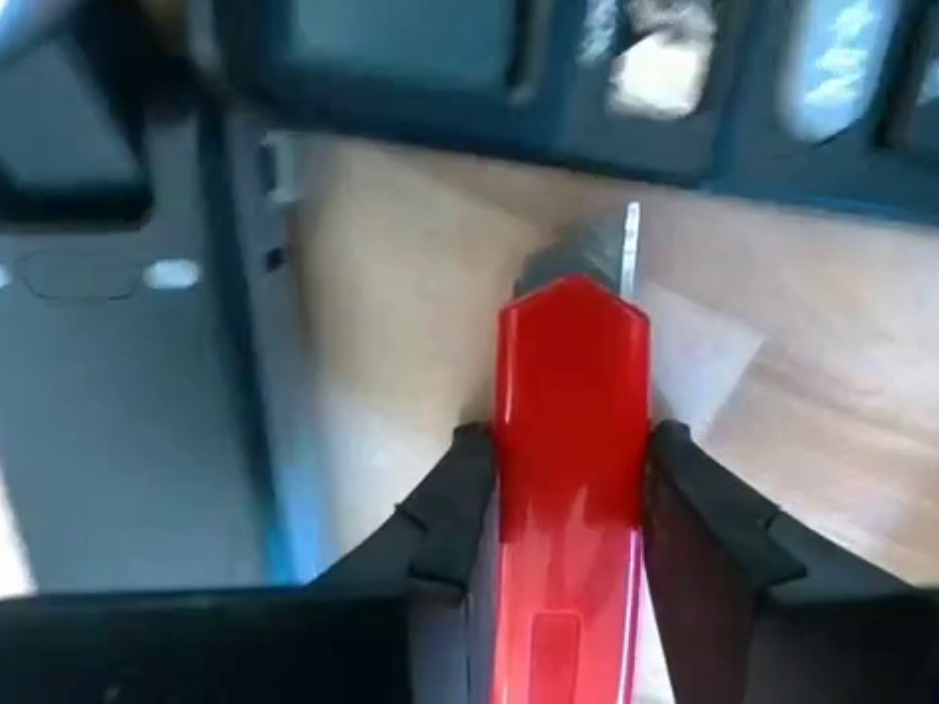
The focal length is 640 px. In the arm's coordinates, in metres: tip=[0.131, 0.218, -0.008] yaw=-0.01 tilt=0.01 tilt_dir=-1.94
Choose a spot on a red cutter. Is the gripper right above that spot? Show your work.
Red cutter: at (570, 416)
Going straight down, the gripper lands at: (582, 457)
Gap right in the picture ≈ -0.003 m
Gap up in the picture ≈ 0.012 m
Picture right, in the arm's axes = (cos(yaw), sin(yaw)) = (cos(-0.01), sin(-0.01)) = (1.000, -0.010)
Picture up, in the arm's axes = (-sin(yaw), cos(yaw)) = (0.010, 1.000)
Move = gap right × picture right + gap up × picture up = -0.003 × (1.000, -0.010) + 0.012 × (0.010, 1.000) = (-0.003, 0.012) m
Target = tip + move = (0.131, 0.218) + (-0.003, 0.012) = (0.128, 0.230) m
Distance to move = √((-0.003)² + 0.012²) = 0.012 m
Lined up (within 0.02 m)? 0.012 < 0.02, so yes
